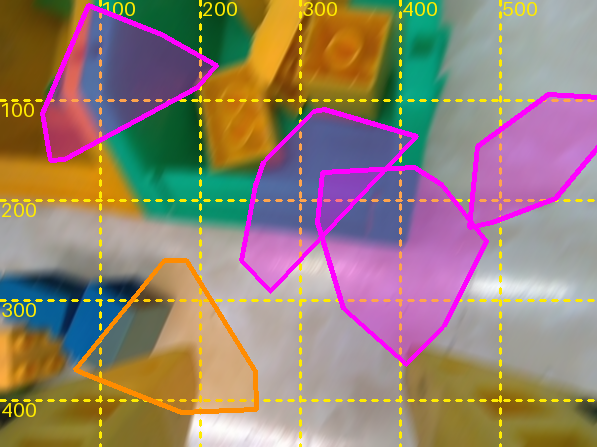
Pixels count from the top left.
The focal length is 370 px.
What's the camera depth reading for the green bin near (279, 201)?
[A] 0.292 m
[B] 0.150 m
[B] 0.150 m
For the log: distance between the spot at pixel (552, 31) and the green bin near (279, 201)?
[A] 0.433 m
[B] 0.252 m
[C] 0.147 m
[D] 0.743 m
[C] 0.147 m
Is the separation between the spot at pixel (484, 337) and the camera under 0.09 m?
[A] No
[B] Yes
[A] No
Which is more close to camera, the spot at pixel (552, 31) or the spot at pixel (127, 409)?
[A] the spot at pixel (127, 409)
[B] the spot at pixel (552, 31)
[A] the spot at pixel (127, 409)
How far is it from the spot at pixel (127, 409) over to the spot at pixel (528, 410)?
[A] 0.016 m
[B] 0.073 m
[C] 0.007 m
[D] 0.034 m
[B] 0.073 m
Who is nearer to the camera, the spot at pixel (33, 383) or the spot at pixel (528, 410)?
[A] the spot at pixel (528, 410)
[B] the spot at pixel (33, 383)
[A] the spot at pixel (528, 410)
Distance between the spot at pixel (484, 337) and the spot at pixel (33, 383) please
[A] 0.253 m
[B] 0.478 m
[A] 0.253 m
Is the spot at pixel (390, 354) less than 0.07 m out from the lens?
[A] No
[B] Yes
[A] No
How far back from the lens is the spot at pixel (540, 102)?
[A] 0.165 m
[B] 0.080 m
[A] 0.165 m
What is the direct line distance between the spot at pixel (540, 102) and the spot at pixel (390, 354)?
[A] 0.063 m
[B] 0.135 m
[B] 0.135 m
